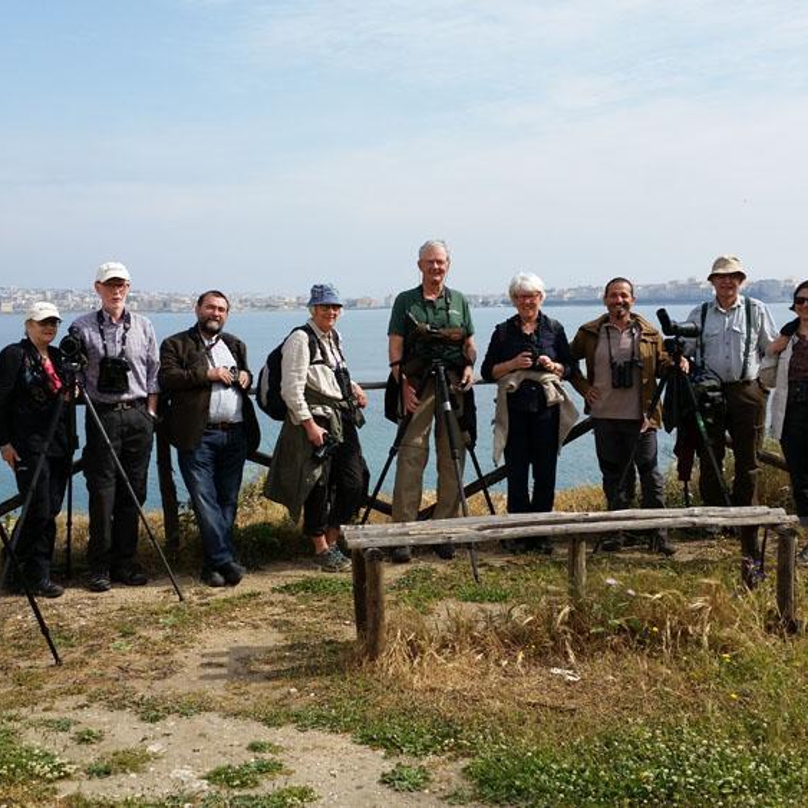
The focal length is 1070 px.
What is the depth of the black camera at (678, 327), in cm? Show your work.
Opposite edges: (655, 313), (700, 336)
Real size ≈ 32.7 cm
Apparent size = sqrt((700 - 655)^2 + (336 - 313)^2) = 51 px
Depth = focal length * real size / apparent size = 1070 * 32.7 / 51 = 686.1 cm
